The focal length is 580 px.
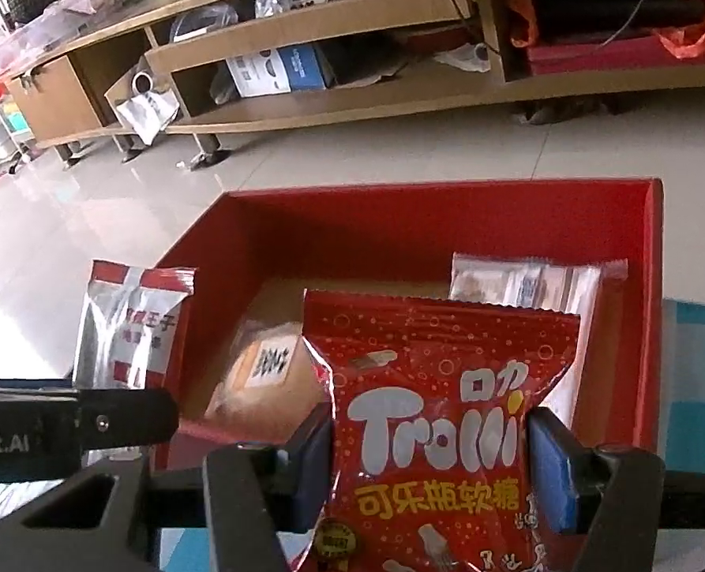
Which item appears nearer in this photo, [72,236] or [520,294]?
[520,294]

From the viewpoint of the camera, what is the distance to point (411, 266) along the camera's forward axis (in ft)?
1.206

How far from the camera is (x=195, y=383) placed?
0.359 metres

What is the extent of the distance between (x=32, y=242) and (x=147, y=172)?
39.5cm

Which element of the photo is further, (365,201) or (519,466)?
(365,201)

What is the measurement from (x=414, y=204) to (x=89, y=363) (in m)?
0.207

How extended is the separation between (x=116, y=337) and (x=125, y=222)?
1.173m

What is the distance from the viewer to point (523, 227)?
0.319 metres

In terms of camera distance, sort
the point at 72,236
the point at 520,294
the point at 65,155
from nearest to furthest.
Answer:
the point at 520,294, the point at 72,236, the point at 65,155

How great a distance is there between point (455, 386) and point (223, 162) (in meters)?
1.229

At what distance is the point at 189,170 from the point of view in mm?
1327

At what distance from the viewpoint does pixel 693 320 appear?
0.909ft

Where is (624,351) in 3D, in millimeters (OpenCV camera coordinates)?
(132, 33, 266)

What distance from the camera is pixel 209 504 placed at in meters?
0.078

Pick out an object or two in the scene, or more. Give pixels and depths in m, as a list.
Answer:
- red candy bag (436, 443): 0.127 m

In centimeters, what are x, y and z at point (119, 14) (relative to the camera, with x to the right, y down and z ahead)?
(-57.2, -63.5, 122.2)

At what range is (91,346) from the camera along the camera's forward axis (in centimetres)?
21.0

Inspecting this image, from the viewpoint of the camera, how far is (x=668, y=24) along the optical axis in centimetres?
69.4
